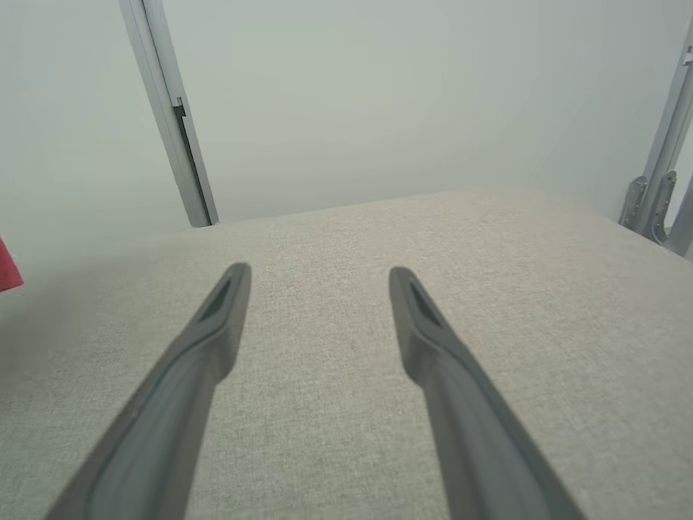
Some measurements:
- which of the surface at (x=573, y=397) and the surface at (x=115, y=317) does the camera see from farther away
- The surface at (x=115, y=317) is farther.
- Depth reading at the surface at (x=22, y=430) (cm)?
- Roughly 20.2 cm.
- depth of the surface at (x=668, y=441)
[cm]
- About 18.6 cm.
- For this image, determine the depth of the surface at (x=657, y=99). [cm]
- That's 72.6 cm.
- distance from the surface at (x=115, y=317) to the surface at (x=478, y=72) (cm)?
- roughly 70.6 cm
